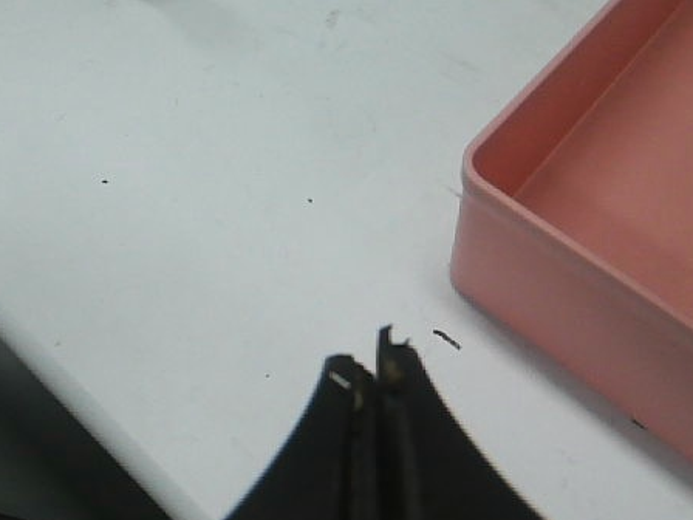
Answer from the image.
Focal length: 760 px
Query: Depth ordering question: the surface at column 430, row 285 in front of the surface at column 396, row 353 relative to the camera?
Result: No.
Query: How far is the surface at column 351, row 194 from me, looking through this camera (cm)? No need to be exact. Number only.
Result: 41
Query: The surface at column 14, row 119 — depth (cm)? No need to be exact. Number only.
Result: 41
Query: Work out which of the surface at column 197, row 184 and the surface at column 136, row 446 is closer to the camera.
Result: surface at column 136, row 446
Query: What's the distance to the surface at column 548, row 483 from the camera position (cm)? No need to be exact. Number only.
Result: 34
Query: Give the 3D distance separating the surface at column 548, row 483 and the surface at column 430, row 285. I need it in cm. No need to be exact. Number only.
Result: 10
